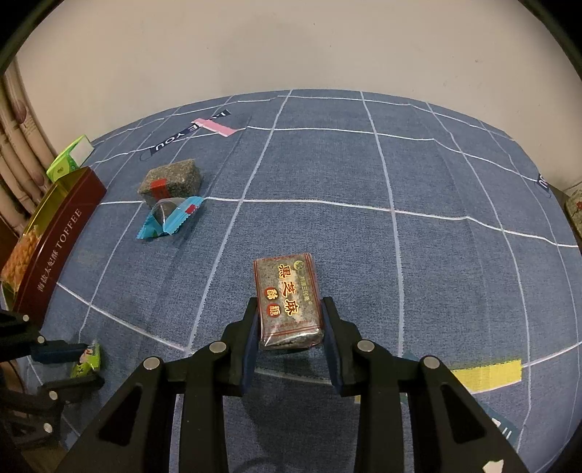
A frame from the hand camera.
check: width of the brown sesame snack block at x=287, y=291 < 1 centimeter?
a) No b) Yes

a

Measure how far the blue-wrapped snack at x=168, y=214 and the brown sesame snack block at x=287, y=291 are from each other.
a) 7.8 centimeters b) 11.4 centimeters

b

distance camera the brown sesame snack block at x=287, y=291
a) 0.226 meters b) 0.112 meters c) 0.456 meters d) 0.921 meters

b

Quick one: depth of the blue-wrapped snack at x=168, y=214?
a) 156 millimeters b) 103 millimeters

a

